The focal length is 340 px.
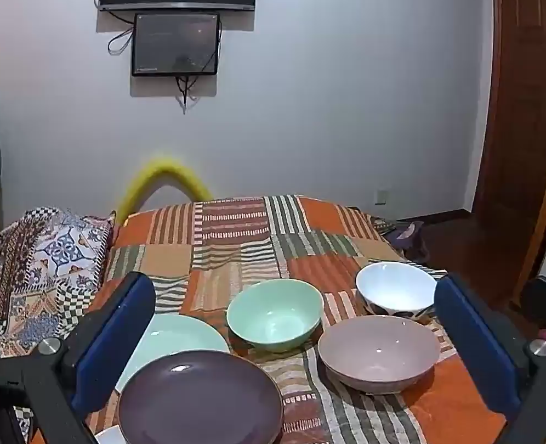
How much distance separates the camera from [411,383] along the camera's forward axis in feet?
1.141

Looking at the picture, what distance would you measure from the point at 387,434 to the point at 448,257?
1.798 meters

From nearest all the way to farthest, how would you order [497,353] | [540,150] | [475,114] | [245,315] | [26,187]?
[497,353] → [245,315] → [26,187] → [540,150] → [475,114]

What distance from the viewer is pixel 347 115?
1.753m

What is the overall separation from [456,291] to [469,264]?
201.2 cm

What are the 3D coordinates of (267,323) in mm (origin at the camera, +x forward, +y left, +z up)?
(525, 11, -163)

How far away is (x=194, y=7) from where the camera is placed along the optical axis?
4.065ft

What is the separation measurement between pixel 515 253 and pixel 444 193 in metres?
0.705

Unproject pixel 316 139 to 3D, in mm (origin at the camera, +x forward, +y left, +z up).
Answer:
(1756, -232, 442)

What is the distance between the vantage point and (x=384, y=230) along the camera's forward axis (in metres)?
1.683

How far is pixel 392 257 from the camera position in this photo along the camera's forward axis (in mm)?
817

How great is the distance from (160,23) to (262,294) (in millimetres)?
1273

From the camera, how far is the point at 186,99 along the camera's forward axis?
1472 mm

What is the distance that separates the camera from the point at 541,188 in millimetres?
1608

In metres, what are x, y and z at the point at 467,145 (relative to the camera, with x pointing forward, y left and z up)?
(2.140, -1.436, 0.534)

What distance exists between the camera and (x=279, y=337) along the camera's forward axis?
1.630 feet

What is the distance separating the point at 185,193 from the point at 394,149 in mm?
1259

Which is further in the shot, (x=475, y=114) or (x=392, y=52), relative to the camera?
(x=475, y=114)

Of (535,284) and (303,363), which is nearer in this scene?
(535,284)

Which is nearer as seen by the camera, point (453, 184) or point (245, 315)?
point (245, 315)

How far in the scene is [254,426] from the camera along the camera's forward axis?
337 mm

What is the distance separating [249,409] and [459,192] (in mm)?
2454

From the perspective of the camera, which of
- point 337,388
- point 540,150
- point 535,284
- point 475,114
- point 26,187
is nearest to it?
point 535,284
